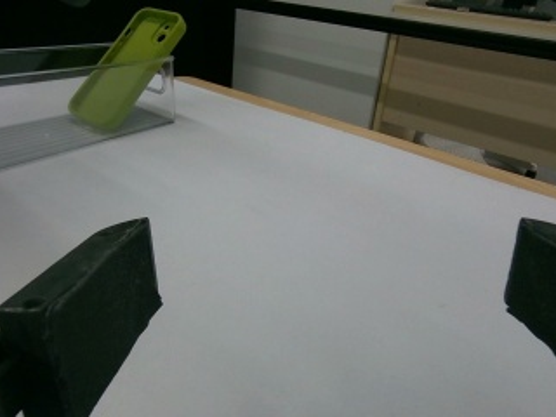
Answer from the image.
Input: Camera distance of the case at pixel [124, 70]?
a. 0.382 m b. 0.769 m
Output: a
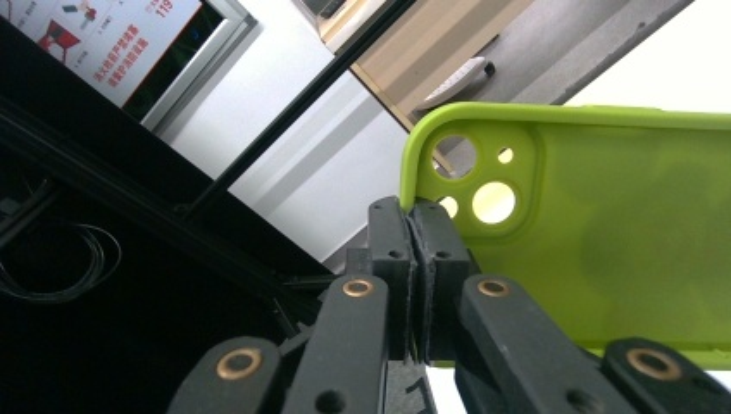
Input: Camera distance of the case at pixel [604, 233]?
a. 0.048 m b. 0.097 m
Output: b
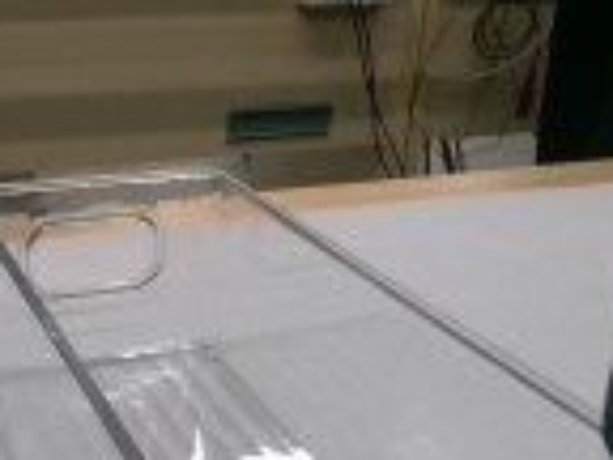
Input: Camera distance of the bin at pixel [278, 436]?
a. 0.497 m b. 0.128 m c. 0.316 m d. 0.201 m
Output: c
